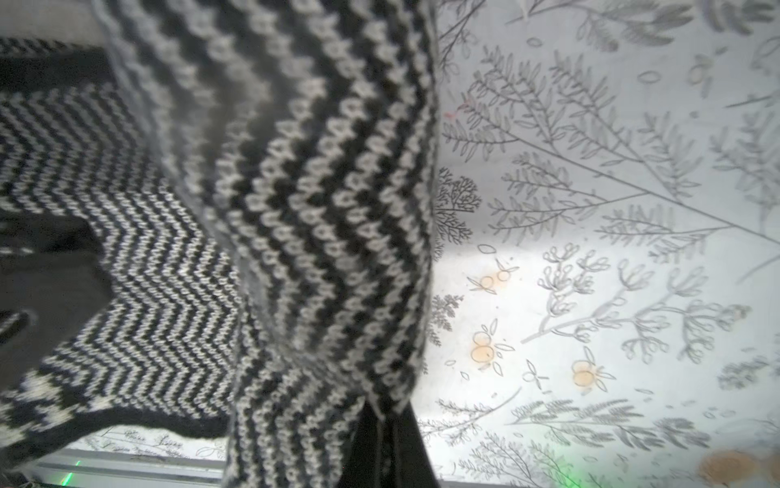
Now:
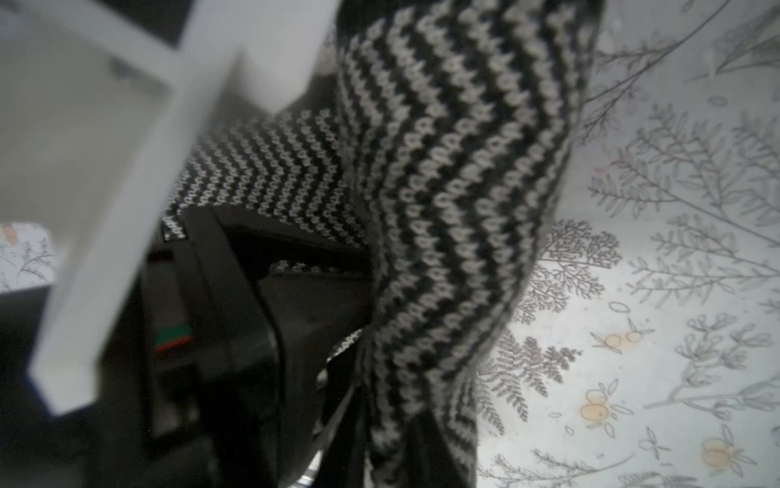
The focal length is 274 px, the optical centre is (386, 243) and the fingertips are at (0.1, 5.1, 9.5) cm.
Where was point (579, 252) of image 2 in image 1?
[444, 199]
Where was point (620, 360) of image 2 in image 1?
[495, 300]
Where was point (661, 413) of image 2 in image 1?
[535, 345]
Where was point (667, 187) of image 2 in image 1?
[507, 128]
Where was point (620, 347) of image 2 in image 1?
[494, 287]
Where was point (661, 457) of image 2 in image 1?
[542, 386]
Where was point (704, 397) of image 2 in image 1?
[566, 323]
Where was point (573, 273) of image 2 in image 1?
[443, 220]
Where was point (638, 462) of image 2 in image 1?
[525, 394]
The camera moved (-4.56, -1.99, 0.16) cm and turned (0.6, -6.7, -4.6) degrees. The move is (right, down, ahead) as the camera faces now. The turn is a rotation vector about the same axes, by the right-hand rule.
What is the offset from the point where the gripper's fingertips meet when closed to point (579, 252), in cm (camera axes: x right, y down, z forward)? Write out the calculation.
Match in image 1: (444, 199)
Lens distortion: small
Corrected for the turn = (444, 199) rotated by (-0.6, 6.7, 4.6) degrees = (482, 207)
Shift in x = 482 - 579 = -97 px
Pixels from centre = 482 - 386 = 96 px
Depth = (focal length * move right - pixels from centre * move ahead) / shift = (274 * (-4.56) - 96 * 0.16) / (-97) = (-1249.44 - 15.36) / (-97) = -1264.8 / (-97) = 13.0 cm
Right of the camera = (x - centre x) * depth / focal length = (579 - 386) * 13.0 / 274 = 9.2 cm
Down from the camera = (y - centre y) * depth / focal length = (252 - 243) * 13.0 / 274 = 0.4 cm
Offset = (right, down, depth) - fingertips = (9.2, 0.4, 13.0) - (0.1, 5.1, 9.5) = (9.1, -4.7, 3.5) cm
Between the fingers? no
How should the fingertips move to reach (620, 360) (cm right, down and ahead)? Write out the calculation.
Match in image 1: (495, 300)
Lens distortion: small
Corrected for the turn = (495, 300) rotated by (-0.6, 6.7, 4.6) degrees = (529, 317)
Shift in x = 529 - 620 = -91 px
Pixels from centre = 529 - 386 = 143 px
Depth = (focal length * move right - pixels from centre * move ahead) / shift = (274 * (-4.56) - 143 * 0.16) / (-91) = (-1249.44 - 22.88) / (-91) = -1272.32 / (-91) = 14.0 cm
Right of the camera ~ 12.0 cm
Down from the camera ~ 5.6 cm
Offset = (right, down, depth) - fingertips = (12.0, 5.6, 14.0) - (0.1, 5.1, 9.5) = (11.9, 0.5, 4.5) cm
Between the fingers? no
